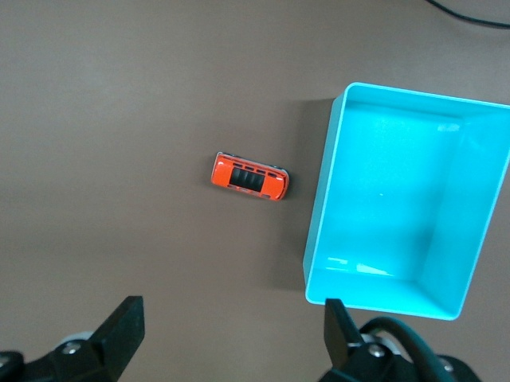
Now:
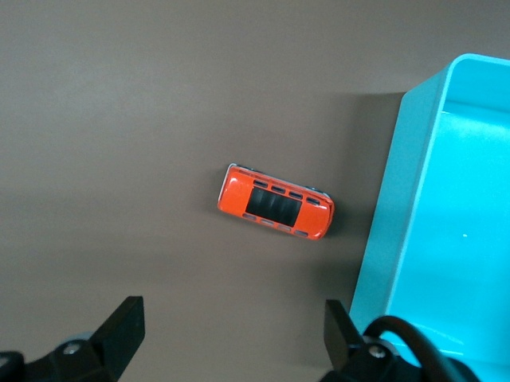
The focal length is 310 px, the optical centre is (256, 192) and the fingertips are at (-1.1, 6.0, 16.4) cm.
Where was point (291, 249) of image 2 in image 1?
[260, 207]
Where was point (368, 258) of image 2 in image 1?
[312, 210]
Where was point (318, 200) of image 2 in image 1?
[276, 174]
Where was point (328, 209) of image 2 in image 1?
[283, 180]
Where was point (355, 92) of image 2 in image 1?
[302, 99]
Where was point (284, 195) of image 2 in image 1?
[253, 172]
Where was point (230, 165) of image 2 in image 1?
[218, 153]
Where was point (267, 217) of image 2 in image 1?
[243, 186]
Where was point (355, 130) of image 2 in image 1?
[302, 125]
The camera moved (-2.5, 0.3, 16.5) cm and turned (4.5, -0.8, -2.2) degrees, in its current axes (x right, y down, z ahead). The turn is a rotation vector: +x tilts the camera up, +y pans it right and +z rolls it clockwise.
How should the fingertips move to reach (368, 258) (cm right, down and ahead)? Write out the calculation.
In image 1: (312, 210)
Lens distortion: small
Corrected for the turn = (312, 210) rotated by (-4.5, 0.8, 2.2) degrees = (316, 237)
Parallax in x = 316 − 368 = -52 px
Pixels from centre = 316 − 256 = 60 px
Depth = (focal length × move right − pixels from centre × move ahead) ÷ parallax = (310 × (-2.5) − 60 × 16.5) ÷ (-52) = (-775 − 990) ÷ (-52) = -1765 ÷ (-52) = 33.9 cm
Right of the camera = (x − centre x) × depth ÷ focal length = (368 − 256) × 33.9 ÷ 310 = 12.2 cm
Down from the camera = (y − centre y) × depth ÷ focal length = (258 − 192) × 33.9 ÷ 310 = 7.2 cm
From the fingertips = (right, down, depth) − fingertips = (12.2, 7.2, 33.9) − (-1.1, 6.0, 16.4) = (13.3, 1.2, 17.5) cm
Between the fingers? no
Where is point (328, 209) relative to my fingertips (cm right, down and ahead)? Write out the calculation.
In image 1: (283, 180)
Lens distortion: small
Corrected for the turn = (283, 180) rotated by (-4.5, 0.8, 2.2) degrees = (287, 205)
Parallax in x = 287 − 328 = -41 px
Pixels from centre = 287 − 256 = 31 px
Depth = (focal length × move right − pixels from centre × move ahead) ÷ parallax = (310 × (-2.5) − 31 × 16.5) ÷ (-41) = (-775 − 511.5) ÷ (-41) = -1286.5 ÷ (-41) = 31.4 cm
Right of the camera = (x − centre x) × depth ÷ focal length = (328 − 256) × 31.4 ÷ 310 = 7.3 cm
Down from the camera = (y − centre y) × depth ÷ focal length = (209 − 192) × 31.4 ÷ 310 = 1.7 cm
From the fingertips = (right, down, depth) − fingertips = (7.3, 1.7, 31.4) − (-1.1, 6.0, 16.4) = (8.4, -4.3, 15.0) cm
Between the fingers? no
